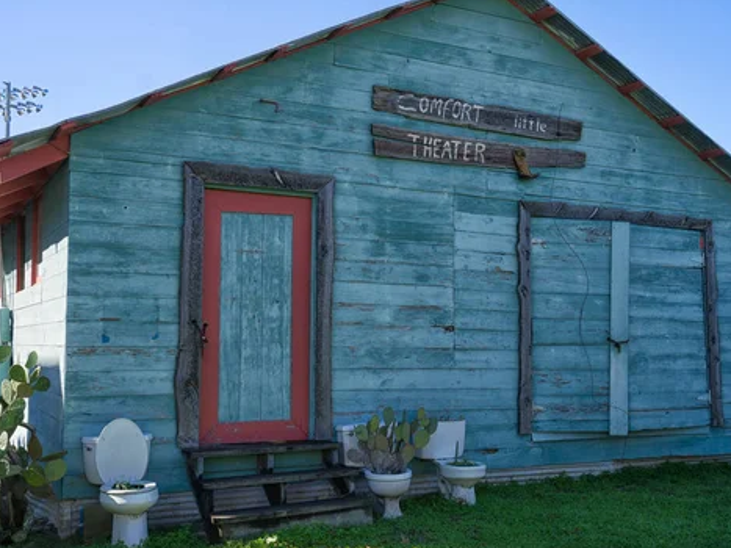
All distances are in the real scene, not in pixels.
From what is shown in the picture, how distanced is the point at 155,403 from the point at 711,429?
6.82m

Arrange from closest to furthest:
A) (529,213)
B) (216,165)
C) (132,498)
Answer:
(132,498) → (216,165) → (529,213)

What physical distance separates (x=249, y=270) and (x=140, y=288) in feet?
3.46

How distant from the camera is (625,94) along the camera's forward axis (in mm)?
9890

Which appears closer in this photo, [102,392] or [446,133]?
[102,392]

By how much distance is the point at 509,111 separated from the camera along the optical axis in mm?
9129

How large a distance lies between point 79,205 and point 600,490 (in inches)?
235

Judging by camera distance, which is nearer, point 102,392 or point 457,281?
point 102,392

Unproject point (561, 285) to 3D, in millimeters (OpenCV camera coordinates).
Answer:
(2199, 132, 9235)

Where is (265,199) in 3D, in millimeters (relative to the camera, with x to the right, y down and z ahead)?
(-945, -702, 7811)

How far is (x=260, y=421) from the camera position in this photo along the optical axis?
765 cm

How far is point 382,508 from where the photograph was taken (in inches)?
293

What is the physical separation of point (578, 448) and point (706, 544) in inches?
105

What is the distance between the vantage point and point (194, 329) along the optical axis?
24.0 feet

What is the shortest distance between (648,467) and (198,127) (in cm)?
644

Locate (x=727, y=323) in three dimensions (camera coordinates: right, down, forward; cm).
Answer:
(454, 62, 1027)

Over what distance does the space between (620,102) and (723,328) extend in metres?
3.10

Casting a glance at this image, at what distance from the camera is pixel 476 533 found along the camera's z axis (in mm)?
6859

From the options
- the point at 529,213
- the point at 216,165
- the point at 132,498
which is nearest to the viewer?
the point at 132,498

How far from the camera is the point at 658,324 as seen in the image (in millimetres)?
9798

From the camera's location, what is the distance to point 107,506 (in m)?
6.31

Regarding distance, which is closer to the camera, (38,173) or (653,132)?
(38,173)

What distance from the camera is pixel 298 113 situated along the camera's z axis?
7966 millimetres
